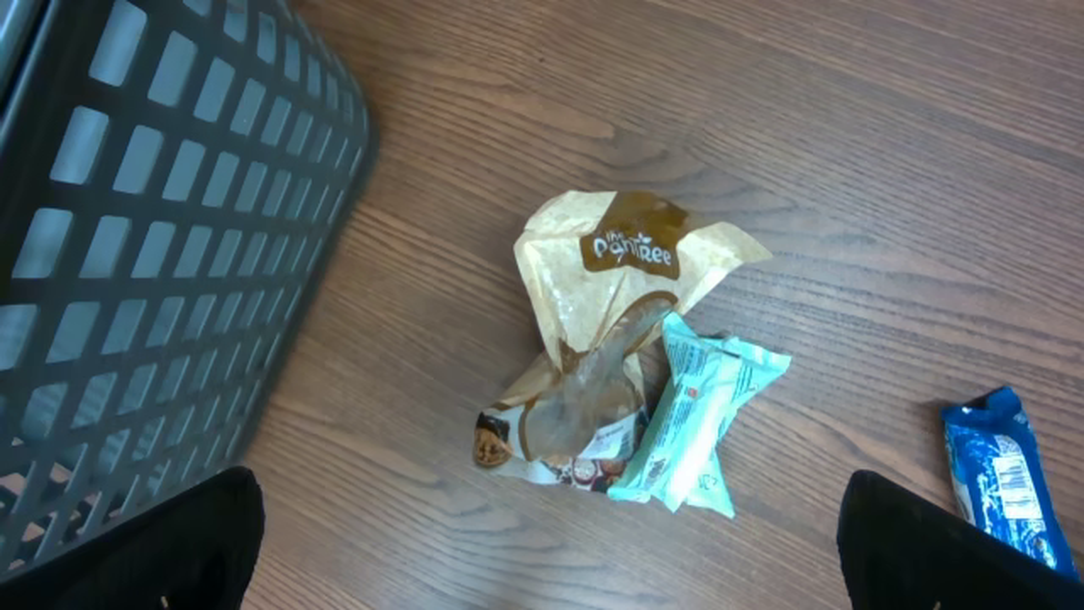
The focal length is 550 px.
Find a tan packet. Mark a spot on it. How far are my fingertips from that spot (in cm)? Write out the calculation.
Where the fingertips would meet: pixel (539, 503), depth ≈ 9.5 cm
Tan packet: pixel (622, 260), depth ≈ 31.3 cm
Ahead = object depth − fingertip depth = 31.3 − 9.5 = 21.8 cm
Right of the fingertips ≈ 4.5 cm
Down from the fingertips ≈ -6.1 cm
Straight-line distance = √(ahead² + right² + down²) = √(21.8² + 4.5² + (-6.1)²) = 23.1 cm
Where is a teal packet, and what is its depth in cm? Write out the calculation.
Pixel: (724, 370)
Opposite edges: (666, 505), (727, 340)
Size in pixels = √((727 − 666)² + (505 − 340)²) = 176 px
Real size ≈ 11.0 cm
Distance from the camera = focal length × real size ÷ size in pixels = 550 × 11.0 ÷ 176 = 34.4 cm
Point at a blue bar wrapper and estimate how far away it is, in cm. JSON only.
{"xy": [1000, 482], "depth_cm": 32.1}
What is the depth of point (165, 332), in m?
0.26
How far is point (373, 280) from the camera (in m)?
0.41
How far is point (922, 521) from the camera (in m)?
0.07
